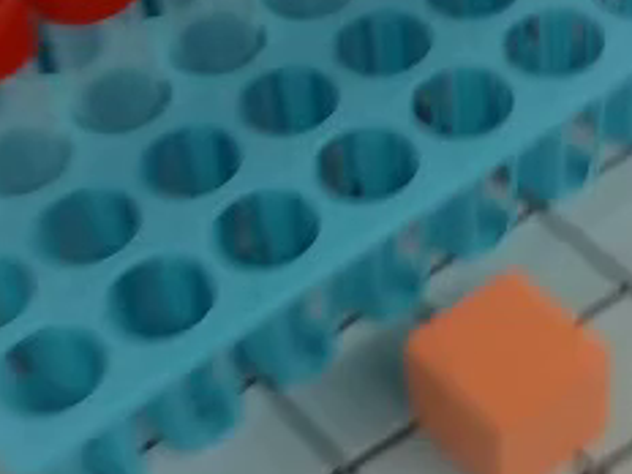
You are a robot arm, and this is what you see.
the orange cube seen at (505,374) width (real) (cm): 4.8
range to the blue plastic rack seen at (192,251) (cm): 40.7
